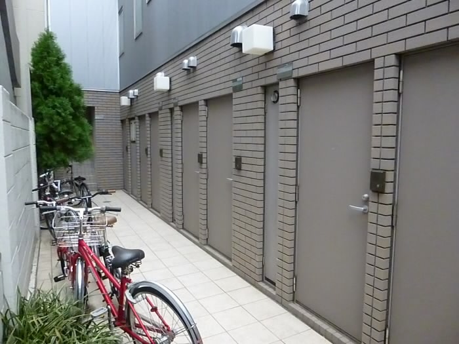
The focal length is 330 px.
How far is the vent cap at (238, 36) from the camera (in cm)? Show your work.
Endpoints: (239, 25), (234, 47)
True size ≈ 23.4 cm
Size in the image = √((239 − 234)² + (47 − 25)²) = 23 px
Depth = focal length × true size / size in the image = 330 × 23.4 / 23 = 335.7 cm
